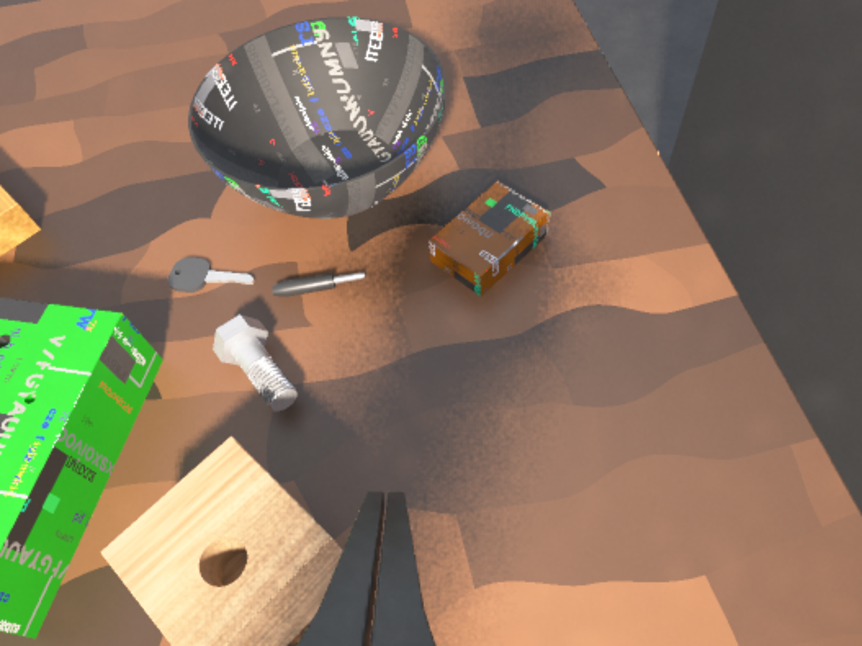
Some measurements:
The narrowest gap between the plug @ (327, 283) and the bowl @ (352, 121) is 0.032 meters.
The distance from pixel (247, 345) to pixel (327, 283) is 0.061 meters.
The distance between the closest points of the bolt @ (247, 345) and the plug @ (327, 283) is 0.024 meters.
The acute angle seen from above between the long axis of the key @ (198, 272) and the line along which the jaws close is 10°.
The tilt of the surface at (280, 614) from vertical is 0°.
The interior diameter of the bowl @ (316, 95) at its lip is 0.143 meters.
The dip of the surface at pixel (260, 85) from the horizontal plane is 62°.
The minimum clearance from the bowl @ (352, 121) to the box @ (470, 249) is 0.034 meters.
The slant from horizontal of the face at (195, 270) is 0°.
